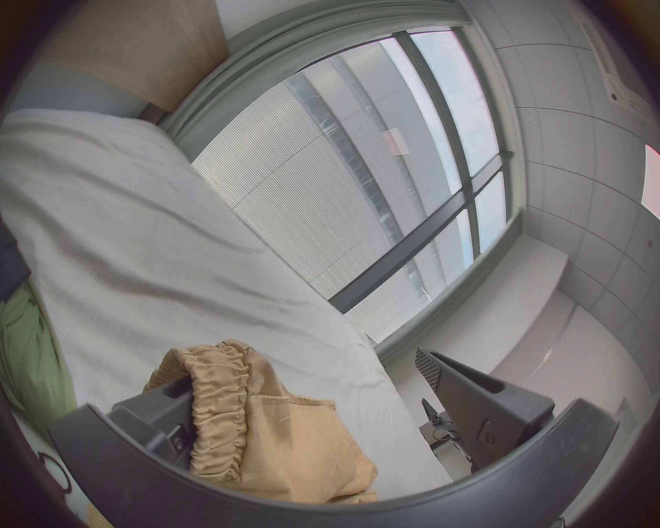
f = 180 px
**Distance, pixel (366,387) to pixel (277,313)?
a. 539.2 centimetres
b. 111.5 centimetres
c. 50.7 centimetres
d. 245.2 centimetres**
c.

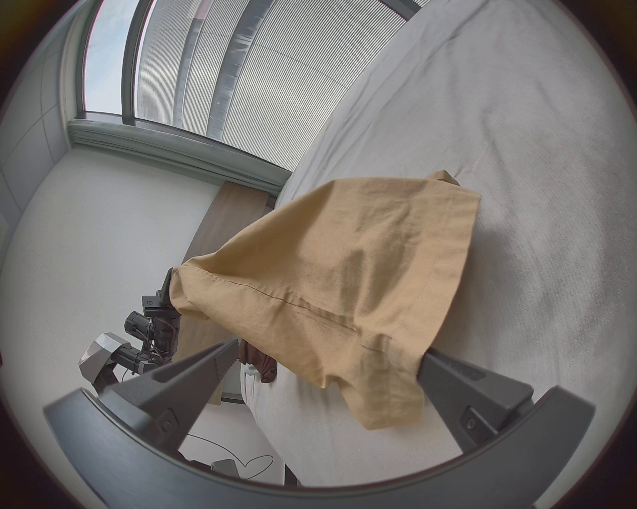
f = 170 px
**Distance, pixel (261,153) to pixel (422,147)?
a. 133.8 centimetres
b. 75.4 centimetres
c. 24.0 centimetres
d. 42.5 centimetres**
a.

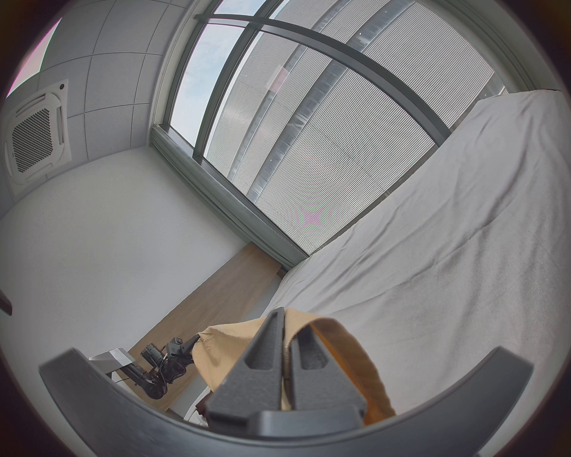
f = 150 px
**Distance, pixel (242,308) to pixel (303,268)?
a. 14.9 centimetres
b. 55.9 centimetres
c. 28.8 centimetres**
b.

